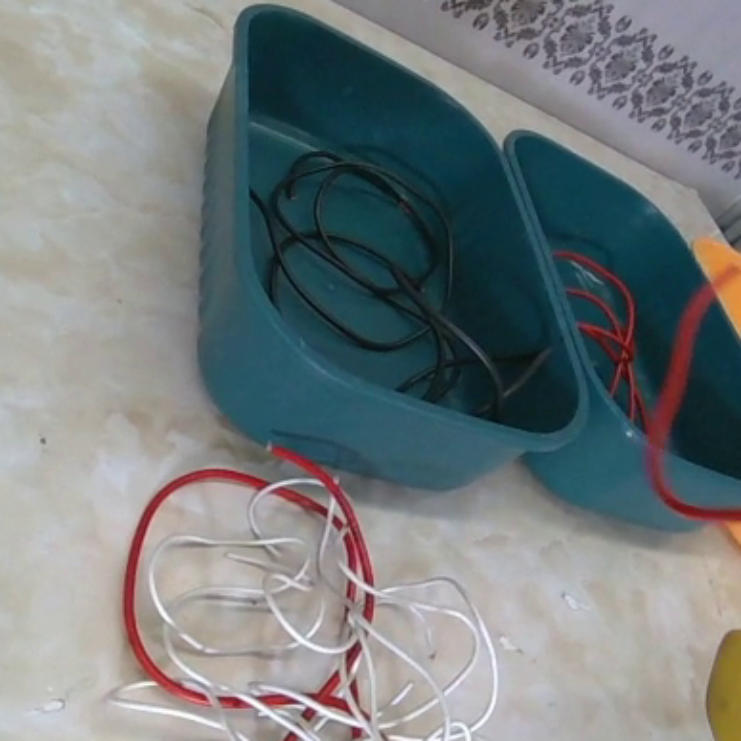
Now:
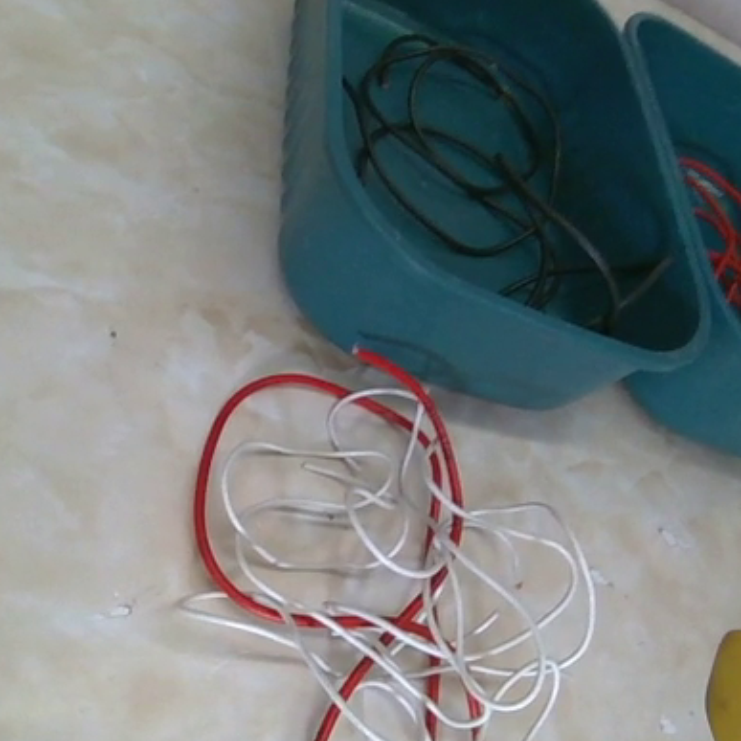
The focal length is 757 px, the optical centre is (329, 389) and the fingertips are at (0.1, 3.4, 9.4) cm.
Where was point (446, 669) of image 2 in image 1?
[366, 740]
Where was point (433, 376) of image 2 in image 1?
[345, 464]
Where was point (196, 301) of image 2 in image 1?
[121, 405]
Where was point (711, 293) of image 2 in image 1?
[587, 378]
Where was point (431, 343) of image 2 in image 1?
[339, 437]
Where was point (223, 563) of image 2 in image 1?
[152, 653]
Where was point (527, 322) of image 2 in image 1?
[422, 414]
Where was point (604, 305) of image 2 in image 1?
[491, 394]
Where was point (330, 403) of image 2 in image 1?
[250, 494]
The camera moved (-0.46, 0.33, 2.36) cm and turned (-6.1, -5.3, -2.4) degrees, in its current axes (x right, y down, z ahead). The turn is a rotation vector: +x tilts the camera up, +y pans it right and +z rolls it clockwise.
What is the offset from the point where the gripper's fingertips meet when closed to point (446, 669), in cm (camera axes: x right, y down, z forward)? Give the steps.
Same point in image 1: (366, 740)
Lens distortion: small
Without the rotation = (366, 740) rotated by (6.1, 5.3, 2.4) degrees = (421, 651)
Disparity in x = 421 - 446 = -25 px
Pixels from centre = 421 - 329 = 92 px
Depth = (focal length × move right - pixels from centre × move ahead) / disparity = (757 × (-0.46) - 92 × 2.36) / (-25) = (-348.22 - 217.12) / (-25) = -565.34 / (-25) = 22.6 cm
Right of the camera = (x - centre x) × depth / focal length = (446 - 329) × 22.6 / 757 = 3.5 cm
Down from the camera = (y - centre y) × depth / focal length = (669 - 389) × 22.6 / 757 = 8.4 cm
From the fingertips = (right, down, depth) - fingertips = (3.5, 8.4, 22.6) - (0.1, 3.4, 9.4) = (3.4, 5.0, 13.2) cm
Would closing now pinch that exact spot? no
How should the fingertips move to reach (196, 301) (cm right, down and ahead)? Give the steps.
Same point in image 1: (121, 405)
Lens distortion: small
Without the rotation = (121, 405) rotated by (6.1, 5.3, 2.4) degrees = (195, 318)
Disparity in y = 318 - 301 = 17 px
Pixels from centre = 318 - 389 = -71 px
Depth = (focal length × move down - pixels from centre × move ahead) / disparity = (757 × 0.33 - (-71) × 2.36) / 17 = (249.81 - (-167.56)) / 17 = 417.37 / 17 = 24.6 cm
Right of the camera = (x - centre x) × depth / focal length = (196 - 329) × 24.6 / 757 = -4.3 cm
Down from the camera = (y - centre y) × depth / focal length = (301 - 389) × 24.6 / 757 = -2.9 cm
From the fingertips = (right, down, depth) - fingertips = (-4.3, -2.9, 24.6) - (0.1, 3.4, 9.4) = (-4.4, -6.3, 15.2) cm
Would closing now pinch that exact spot? no
